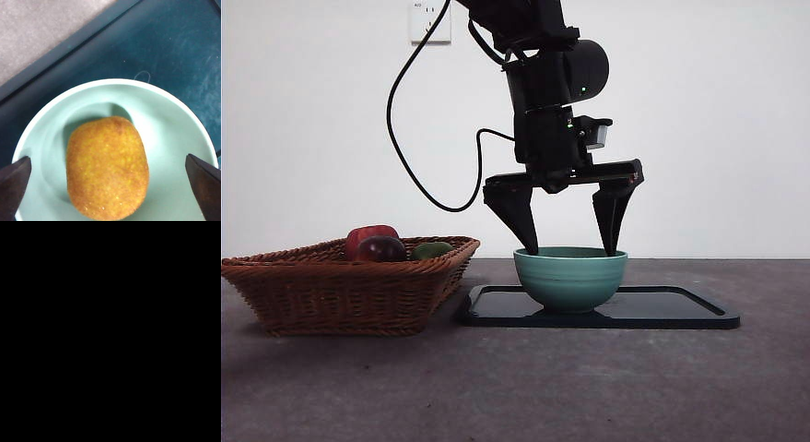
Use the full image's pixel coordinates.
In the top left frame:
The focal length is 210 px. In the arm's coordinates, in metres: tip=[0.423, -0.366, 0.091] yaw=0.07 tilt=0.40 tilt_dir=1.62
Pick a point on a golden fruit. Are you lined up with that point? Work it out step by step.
Golden fruit: pixel (106, 168)
Where the gripper would land: (110, 158)
Gap right in the image: about -0.002 m
Gap up in the image: about -0.006 m
Image right, in the arm's axes = (cos(yaw), sin(yaw)) = (cos(0.07), sin(0.07)) = (0.998, 0.070)
Image up, in the arm's axes = (-sin(yaw), cos(yaw)) = (-0.070, 0.998)
Move = gap right * image right + gap up * image up = -0.002 * (0.998, 0.070) + (-0.006) * (-0.070, 0.998) = (-0.002, -0.006) m
Target = tip + move = (0.423, -0.366) + (-0.002, -0.006) = (0.421, -0.372) m
Distance to move = sqrt((-0.002)^2 + (-0.006)^2) = 0.006 m
Lined up (within 0.02 m)? 0.006 < 0.02, so yes
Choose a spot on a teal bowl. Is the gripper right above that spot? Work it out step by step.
Teal bowl: pixel (170, 124)
Where the gripper would land: (110, 158)
Gap right in the image: about 0.046 m
Gap up in the image: about 0.020 m
Image right, in the arm's axes = (cos(yaw), sin(yaw)) = (cos(0.07), sin(0.07)) = (0.998, 0.070)
Image up, in the arm's axes = (-sin(yaw), cos(yaw)) = (-0.070, 0.998)
Move = gap right * image right + gap up * image up = 0.046 * (0.998, 0.070) + 0.020 * (-0.070, 0.998) = (0.045, 0.023) m
Target = tip + move = (0.423, -0.366) + (0.045, 0.023) = (0.468, -0.343) m
Distance to move = sqrt(0.045^2 + 0.023^2) = 0.051 m
Lined up (within 0.02 m)? 0.051 >= 0.02, so no
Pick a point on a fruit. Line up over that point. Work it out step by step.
Fruit: pixel (106, 158)
Where the gripper would land: (110, 158)
Gap right in the image: about -0.003 m
Gap up in the image: about 0.000 m
Image right, in the arm's axes = (cos(yaw), sin(yaw)) = (cos(0.07), sin(0.07)) = (0.998, 0.070)
Image up, in the arm's axes = (-sin(yaw), cos(yaw)) = (-0.070, 0.998)
Move = gap right * image right + gap up * image up = -0.003 * (0.998, 0.070) + 0.000 * (-0.070, 0.998) = (-0.003, 0.000) m
Target = tip + move = (0.423, -0.366) + (-0.003, 0.000) = (0.420, -0.366) m
Distance to move = sqrt((-0.003)^2 + 0.000^2) = 0.003 m
Lined up before moving (within 0.02 m)? 0.003 < 0.02, so yes
